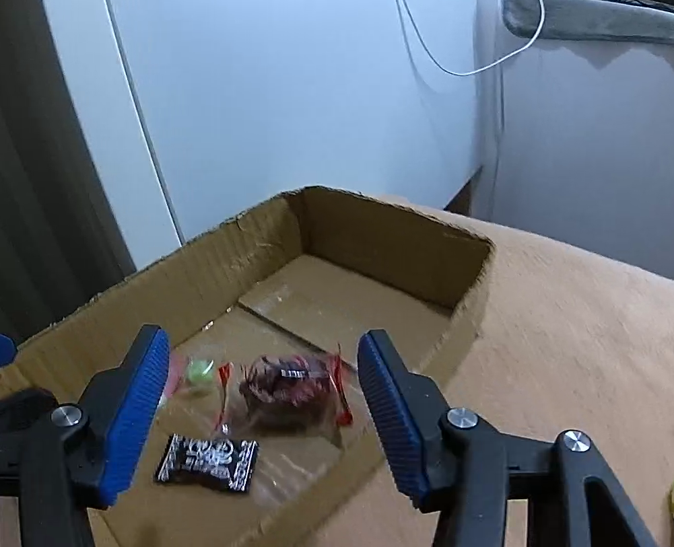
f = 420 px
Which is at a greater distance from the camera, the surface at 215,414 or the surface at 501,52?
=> The surface at 501,52.
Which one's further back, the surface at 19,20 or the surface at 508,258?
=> The surface at 508,258.
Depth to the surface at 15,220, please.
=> 26.7 centimetres.
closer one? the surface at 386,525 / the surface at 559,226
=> The surface at 386,525.
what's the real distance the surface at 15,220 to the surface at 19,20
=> 16.9 centimetres.
